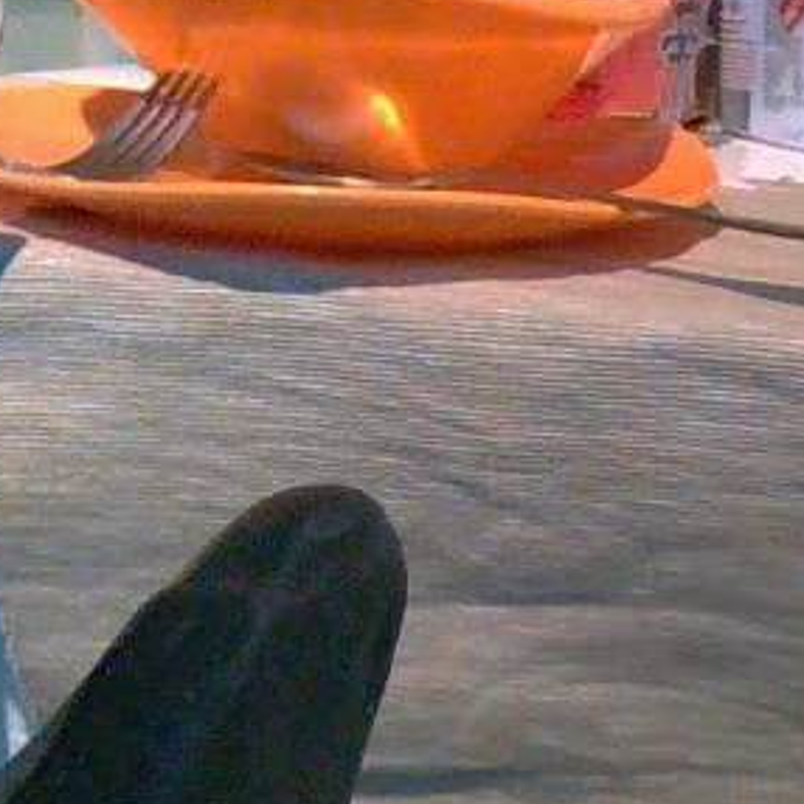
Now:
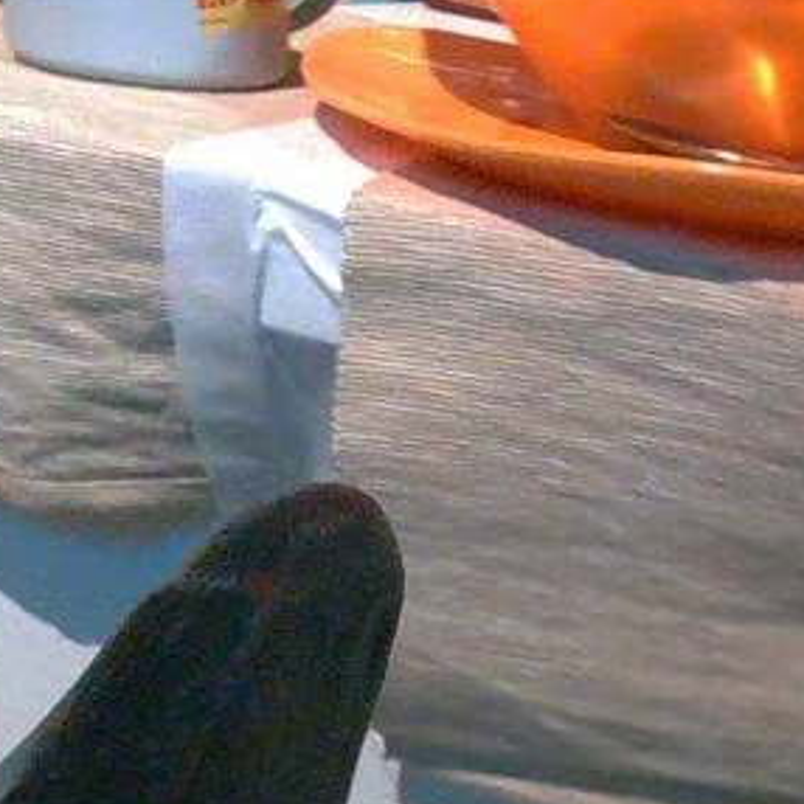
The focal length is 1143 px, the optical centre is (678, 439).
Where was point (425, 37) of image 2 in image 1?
[83, 96]
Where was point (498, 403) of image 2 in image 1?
[122, 429]
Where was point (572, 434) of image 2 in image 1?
[198, 451]
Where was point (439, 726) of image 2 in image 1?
hidden
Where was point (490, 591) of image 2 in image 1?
hidden
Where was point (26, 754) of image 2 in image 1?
on the gripper
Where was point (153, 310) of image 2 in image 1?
out of view
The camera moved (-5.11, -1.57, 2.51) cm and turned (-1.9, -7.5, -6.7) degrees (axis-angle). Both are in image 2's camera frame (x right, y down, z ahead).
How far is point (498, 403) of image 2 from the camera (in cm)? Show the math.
Same point in image 1: (122, 429)
Lens distortion: small
Corrected for the turn = (122, 429) rotated by (1.9, 7.5, 6.7) degrees = (303, 339)
Parallax in x = 303 − 498 = -195 px
Pixels from centre = 303 − 678 = -375 px
Depth = (focal length × move right − pixels from centre × move ahead) ÷ parallax = (1143 × (-5.11) − (-375) × 2.51) ÷ (-195) = (-5840.73 − (-941.25)) ÷ (-195) = -4899.48 ÷ (-195) = 25.1 cm
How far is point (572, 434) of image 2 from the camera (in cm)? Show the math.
Same point in image 1: (198, 451)
Lens distortion: small
Corrected for the turn = (198, 451) rotated by (1.9, 7.5, 6.7) degrees = (369, 368)
Parallax in x = 369 − 572 = -203 px
Pixels from centre = 369 − 678 = -309 px
Depth = (focal length × move right − pixels from centre × move ahead) ÷ parallax = (1143 × (-5.11) − (-309) × 2.51) ÷ (-203) = (-5840.73 − (-775.59)) ÷ (-203) = -5065.14 ÷ (-203) = 25.0 cm
